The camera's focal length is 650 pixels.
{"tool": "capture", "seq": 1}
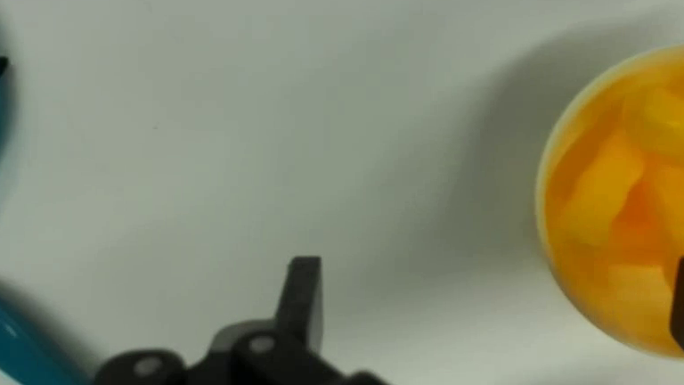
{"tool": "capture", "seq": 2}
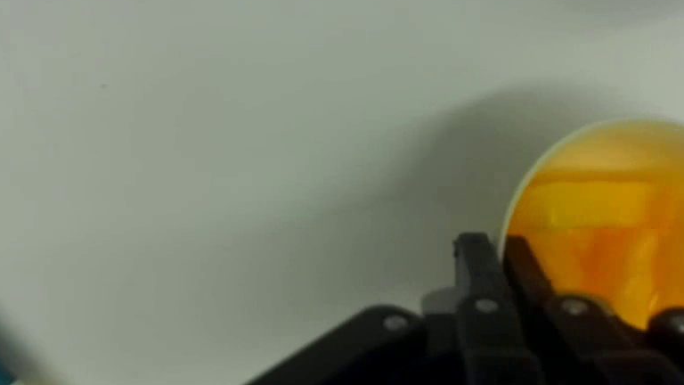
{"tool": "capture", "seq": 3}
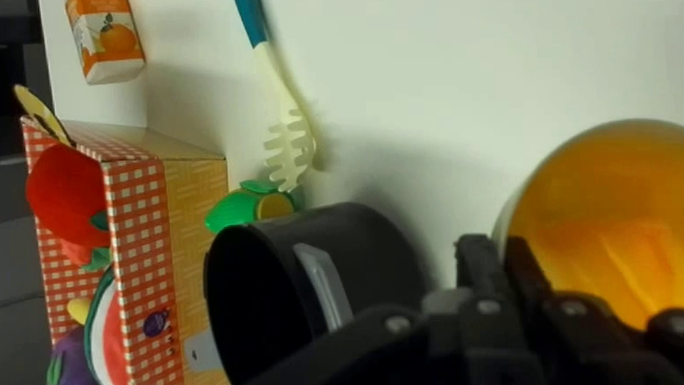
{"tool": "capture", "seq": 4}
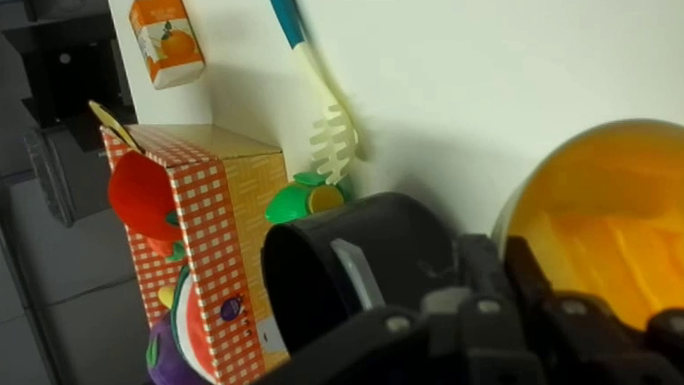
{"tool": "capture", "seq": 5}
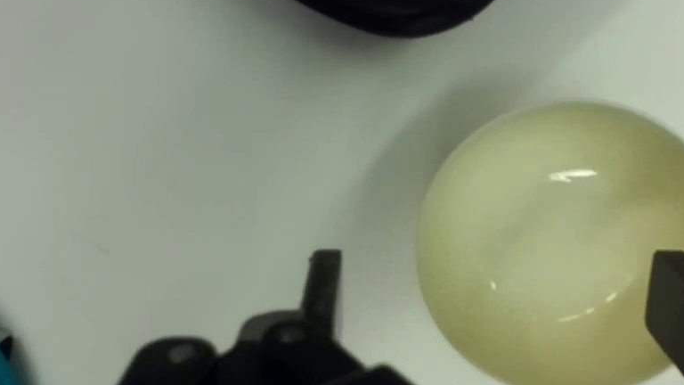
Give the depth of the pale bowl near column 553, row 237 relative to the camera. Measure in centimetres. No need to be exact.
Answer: 20 cm
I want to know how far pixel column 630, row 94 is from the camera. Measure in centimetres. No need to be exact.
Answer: 20 cm
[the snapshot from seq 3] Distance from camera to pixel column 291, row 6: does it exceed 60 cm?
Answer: No
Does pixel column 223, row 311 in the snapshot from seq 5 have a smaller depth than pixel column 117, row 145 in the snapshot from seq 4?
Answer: Yes
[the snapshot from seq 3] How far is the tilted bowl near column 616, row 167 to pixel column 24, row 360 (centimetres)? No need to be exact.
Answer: 298 cm
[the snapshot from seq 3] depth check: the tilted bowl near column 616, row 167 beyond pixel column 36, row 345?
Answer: No
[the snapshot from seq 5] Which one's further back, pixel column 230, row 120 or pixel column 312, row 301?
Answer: Pixel column 230, row 120
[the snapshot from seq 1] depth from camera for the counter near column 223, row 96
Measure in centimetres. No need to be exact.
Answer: 22 cm
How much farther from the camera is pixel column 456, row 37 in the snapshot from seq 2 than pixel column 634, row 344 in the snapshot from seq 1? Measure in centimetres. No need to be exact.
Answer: 3 cm
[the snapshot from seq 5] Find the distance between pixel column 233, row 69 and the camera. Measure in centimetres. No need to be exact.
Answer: 22 cm
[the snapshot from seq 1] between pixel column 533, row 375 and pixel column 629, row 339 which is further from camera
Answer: Pixel column 533, row 375
